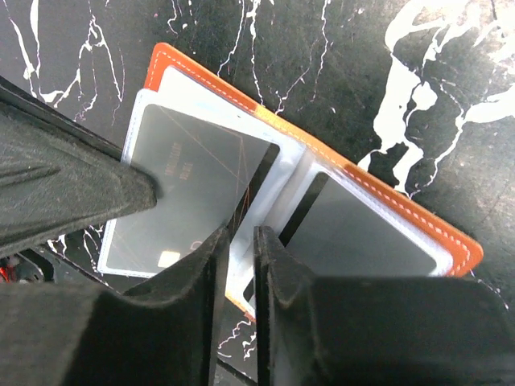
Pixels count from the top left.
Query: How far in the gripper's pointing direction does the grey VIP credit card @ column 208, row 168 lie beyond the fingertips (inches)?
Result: About 0.3 inches
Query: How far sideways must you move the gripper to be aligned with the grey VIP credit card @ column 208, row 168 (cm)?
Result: Left by 1.2 centimeters
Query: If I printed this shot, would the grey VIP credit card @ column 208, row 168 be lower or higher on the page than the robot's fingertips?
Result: Higher
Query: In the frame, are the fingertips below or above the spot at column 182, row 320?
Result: Above
